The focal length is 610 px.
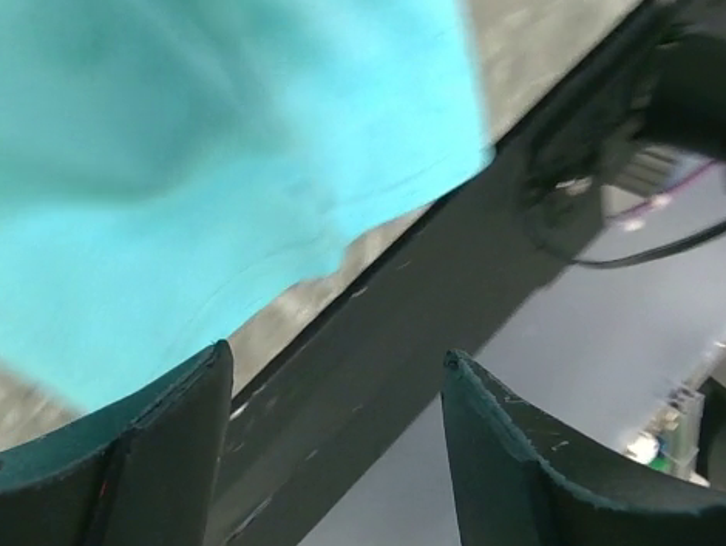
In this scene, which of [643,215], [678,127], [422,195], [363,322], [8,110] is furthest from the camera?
[643,215]

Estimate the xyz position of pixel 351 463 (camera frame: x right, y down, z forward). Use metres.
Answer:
(-0.007, 0.110, 0.346)

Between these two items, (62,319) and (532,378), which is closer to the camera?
(62,319)

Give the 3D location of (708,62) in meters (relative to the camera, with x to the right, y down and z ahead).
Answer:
(0.181, -0.110, 0.317)

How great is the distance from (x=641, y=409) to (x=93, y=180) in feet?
2.041

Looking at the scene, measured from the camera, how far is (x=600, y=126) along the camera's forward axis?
33.7cm

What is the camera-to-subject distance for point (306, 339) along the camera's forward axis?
28.5 centimetres

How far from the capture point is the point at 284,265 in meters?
0.257

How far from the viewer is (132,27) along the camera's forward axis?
0.589ft

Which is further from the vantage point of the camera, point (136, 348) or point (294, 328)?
point (294, 328)

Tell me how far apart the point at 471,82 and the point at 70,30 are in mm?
160

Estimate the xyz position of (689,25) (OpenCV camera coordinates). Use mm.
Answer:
(185, -140, 343)

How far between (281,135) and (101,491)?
171 mm

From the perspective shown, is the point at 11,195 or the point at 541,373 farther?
the point at 541,373

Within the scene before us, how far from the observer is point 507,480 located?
8.7 centimetres

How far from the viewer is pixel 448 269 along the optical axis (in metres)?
0.323

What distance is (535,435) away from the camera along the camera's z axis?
0.295ft

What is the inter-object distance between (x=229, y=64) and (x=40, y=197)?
7.4cm

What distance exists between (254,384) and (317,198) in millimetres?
92

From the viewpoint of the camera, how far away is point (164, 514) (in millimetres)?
101

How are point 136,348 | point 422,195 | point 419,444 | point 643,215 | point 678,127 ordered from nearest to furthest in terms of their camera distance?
point 136,348 < point 422,195 < point 678,127 < point 419,444 < point 643,215

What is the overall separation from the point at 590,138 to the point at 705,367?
53.1 centimetres

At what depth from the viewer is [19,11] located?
0.530ft
